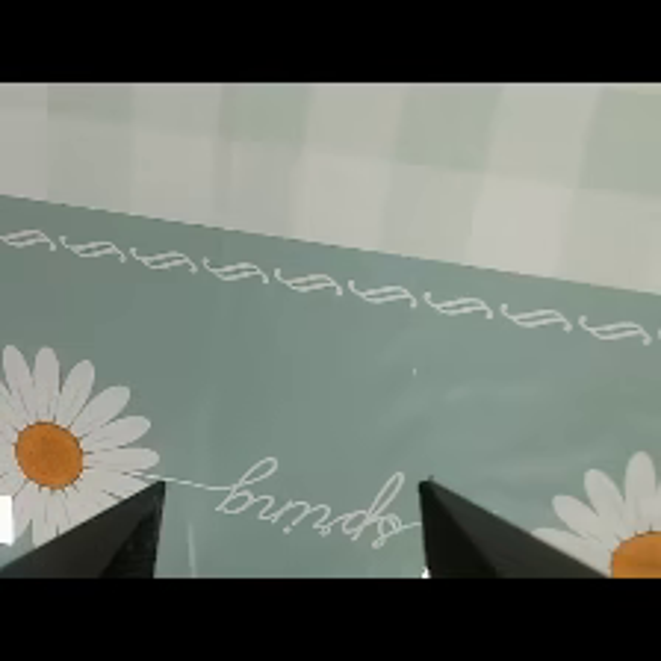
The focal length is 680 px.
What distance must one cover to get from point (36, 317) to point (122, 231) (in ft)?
0.22

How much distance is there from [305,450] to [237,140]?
0.15 metres

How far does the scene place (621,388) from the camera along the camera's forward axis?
31.5 cm

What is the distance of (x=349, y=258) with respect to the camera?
316 millimetres

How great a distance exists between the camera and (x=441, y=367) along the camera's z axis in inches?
12.80

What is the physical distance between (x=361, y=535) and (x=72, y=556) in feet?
0.79

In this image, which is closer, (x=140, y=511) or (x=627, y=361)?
(x=140, y=511)

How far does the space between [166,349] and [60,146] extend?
0.354ft

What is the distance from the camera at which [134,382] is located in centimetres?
35.0

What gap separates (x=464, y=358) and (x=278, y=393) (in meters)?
0.09

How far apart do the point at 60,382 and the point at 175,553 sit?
0.11 m

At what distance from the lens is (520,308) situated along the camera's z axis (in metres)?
0.31

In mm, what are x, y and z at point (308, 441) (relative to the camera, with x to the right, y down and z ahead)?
(11, 38, 347)

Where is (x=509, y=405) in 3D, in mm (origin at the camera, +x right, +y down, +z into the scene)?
(107, 18, 326)

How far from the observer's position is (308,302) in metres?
0.33

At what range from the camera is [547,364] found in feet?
1.04

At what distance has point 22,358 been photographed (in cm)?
35.5

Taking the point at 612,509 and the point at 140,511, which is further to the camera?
the point at 612,509

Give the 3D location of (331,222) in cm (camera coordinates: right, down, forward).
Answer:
(2.1, -6.7, 31.2)

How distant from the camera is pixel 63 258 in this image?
1.100 ft
